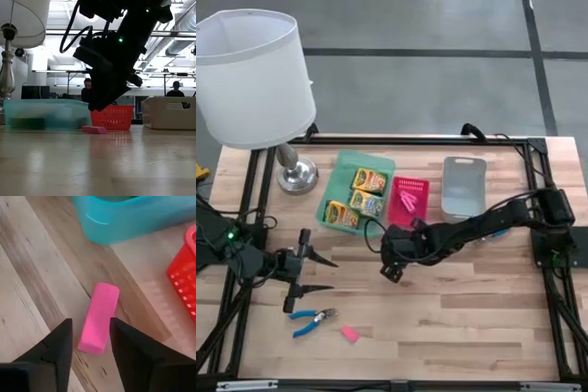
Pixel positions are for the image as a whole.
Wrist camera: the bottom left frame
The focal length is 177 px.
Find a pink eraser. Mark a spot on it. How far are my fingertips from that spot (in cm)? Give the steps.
Where the fingertips would meet: pixel (93, 324), depth ≈ 10.9 cm
Pink eraser: pixel (99, 317), depth ≈ 14.2 cm
Forward = object depth - fingertip depth = 14.2 - 10.9 = 3.3 cm
Right of the fingertips ≈ 0.8 cm
Down from the fingertips ≈ 0.0 cm
Distance = √(forward² + right² + down²) = √(3.3² + 0.8² + 0.0²) = 3.4 cm
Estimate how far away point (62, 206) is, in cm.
17.7
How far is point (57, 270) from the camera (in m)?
0.163
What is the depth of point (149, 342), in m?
0.071
